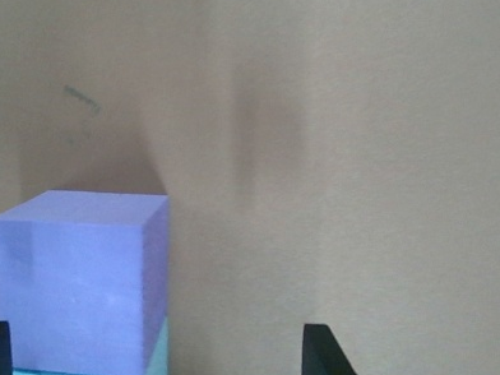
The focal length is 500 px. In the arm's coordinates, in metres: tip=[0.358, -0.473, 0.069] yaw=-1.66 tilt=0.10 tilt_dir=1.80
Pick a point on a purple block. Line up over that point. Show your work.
Purple block: pixel (79, 255)
Where the gripper would land: (182, 272)
Offset right in the image ≈ -0.031 m
Offset up in the image ≈ 0.027 m
Image right, in the arm's axes = (cos(yaw), sin(yaw)) = (cos(-1.66), sin(-1.66)) = (-0.089, -0.996)
Image up, in the arm's axes = (-sin(yaw), cos(yaw)) = (0.996, -0.089)
Move = offset right × image right + offset up × image up = -0.031 × (-0.089, -0.996) + 0.027 × (0.996, -0.089) = (0.030, 0.028) m
New position = tip + move = (0.358, -0.473) + (0.030, 0.028) = (0.388, -0.445) m
Length of the move = √(0.030² + 0.028²) = 0.041 m
Lined up before the move (within 0.02 m)? 0.041 ≥ 0.02, so no
